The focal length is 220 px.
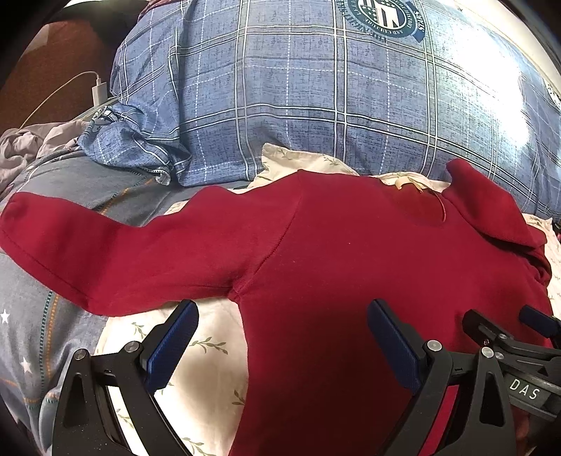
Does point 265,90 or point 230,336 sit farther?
point 265,90

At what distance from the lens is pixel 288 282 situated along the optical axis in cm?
15.3

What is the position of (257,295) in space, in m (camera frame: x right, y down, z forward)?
(-0.018, 0.040, 0.149)

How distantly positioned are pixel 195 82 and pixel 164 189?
0.195 metres

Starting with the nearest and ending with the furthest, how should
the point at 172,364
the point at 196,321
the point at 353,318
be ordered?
1. the point at 172,364
2. the point at 196,321
3. the point at 353,318

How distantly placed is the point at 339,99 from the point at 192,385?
367 millimetres

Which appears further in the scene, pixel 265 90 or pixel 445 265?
pixel 265 90

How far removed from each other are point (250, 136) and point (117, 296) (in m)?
0.276

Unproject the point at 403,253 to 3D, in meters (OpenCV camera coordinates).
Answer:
(0.111, 0.014, 0.177)

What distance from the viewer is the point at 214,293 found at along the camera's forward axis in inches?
6.12

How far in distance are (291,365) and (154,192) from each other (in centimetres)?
31.7

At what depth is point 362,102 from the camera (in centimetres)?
25.6

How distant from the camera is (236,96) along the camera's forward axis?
0.903 ft

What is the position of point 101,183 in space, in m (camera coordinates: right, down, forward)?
(-0.262, -0.079, 0.224)

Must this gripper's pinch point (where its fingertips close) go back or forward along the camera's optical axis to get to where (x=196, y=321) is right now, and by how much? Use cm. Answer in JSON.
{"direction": "back", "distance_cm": 2.3}

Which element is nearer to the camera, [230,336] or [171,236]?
[230,336]

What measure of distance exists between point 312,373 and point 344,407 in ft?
0.101

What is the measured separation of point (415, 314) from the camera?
0.134 m

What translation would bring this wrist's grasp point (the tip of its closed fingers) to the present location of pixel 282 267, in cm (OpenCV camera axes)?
(0.0, -1.3, 3.1)

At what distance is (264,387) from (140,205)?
295 millimetres

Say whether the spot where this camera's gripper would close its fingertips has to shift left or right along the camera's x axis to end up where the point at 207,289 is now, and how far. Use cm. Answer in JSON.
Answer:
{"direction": "left", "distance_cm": 5.6}

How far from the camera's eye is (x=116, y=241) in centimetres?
20.9

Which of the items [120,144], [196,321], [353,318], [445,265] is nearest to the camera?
[196,321]

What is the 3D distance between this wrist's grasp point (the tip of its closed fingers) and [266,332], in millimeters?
28

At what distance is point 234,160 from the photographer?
33.9cm

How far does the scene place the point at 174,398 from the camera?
0.334ft

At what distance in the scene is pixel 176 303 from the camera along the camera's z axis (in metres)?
0.160
